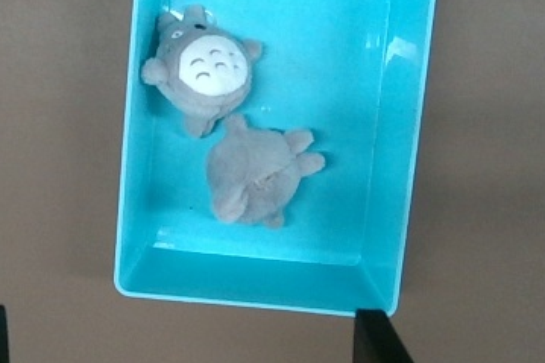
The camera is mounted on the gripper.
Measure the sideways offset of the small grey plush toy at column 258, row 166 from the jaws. right: 0.05 m
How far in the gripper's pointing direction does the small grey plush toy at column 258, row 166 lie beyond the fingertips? 0.36 m
